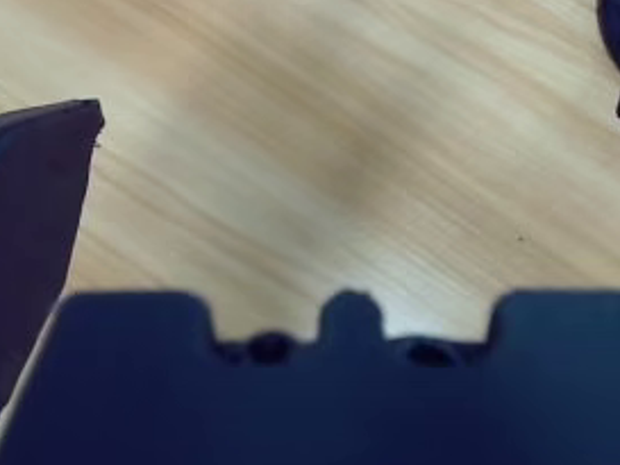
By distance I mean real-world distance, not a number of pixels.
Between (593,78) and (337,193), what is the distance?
15.3 centimetres

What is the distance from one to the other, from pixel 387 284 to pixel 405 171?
0.06 meters

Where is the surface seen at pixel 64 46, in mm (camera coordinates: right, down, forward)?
(-125, -95, 342)

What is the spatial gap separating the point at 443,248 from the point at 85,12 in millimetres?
220

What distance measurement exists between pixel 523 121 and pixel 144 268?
0.21 meters

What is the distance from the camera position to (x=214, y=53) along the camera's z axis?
0.34m

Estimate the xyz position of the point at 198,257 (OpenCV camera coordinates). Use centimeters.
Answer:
(-5.4, 1.1, 33.5)

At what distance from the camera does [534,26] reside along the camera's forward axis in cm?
34.9

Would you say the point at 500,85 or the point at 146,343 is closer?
the point at 146,343

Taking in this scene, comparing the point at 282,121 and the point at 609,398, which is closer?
the point at 609,398

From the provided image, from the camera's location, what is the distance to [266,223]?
33.7 centimetres

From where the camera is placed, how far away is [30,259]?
3.89 inches

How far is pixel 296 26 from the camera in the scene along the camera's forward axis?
0.34 meters

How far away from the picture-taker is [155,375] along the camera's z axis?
0.183 ft

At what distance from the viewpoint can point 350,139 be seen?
34.1 centimetres

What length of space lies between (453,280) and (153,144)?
0.16 m

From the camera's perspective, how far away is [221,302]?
33.3 cm

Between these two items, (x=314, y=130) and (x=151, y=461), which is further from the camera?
(x=314, y=130)

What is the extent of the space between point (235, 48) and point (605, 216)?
210 mm

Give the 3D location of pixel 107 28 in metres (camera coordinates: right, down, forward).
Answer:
(-0.104, -0.105, 0.343)

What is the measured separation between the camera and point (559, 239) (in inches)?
13.38
